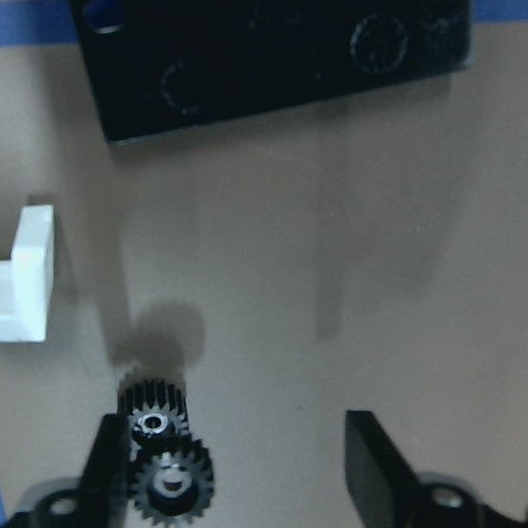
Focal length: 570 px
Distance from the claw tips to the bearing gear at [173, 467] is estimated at 0.020 m.
